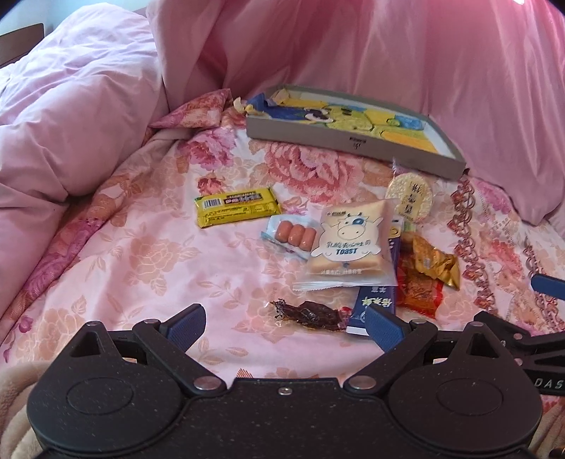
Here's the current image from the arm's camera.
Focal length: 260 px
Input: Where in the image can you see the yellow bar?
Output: (x=237, y=207)
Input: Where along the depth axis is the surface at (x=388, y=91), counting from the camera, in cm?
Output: 48.5
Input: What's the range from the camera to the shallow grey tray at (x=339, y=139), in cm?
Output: 35.2
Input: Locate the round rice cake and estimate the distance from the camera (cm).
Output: (x=410, y=198), 34.6 centimeters
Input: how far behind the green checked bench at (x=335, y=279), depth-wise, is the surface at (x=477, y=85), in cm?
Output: No green checked bench in this image.
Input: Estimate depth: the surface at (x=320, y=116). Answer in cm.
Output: 47.0
